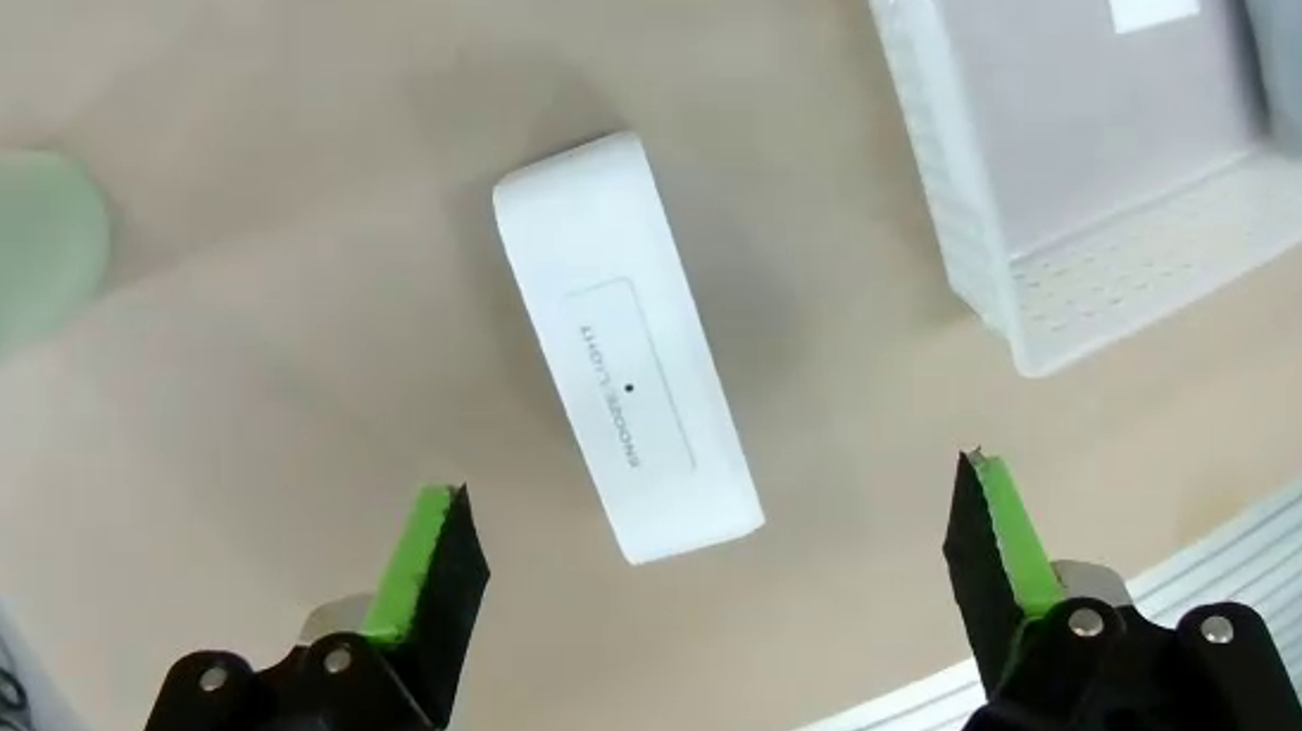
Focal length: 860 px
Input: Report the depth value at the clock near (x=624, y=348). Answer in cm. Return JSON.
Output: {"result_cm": 25.3}
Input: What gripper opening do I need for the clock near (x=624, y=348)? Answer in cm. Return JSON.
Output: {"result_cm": 4.7}
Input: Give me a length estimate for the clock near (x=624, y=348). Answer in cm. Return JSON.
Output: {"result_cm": 13.4}
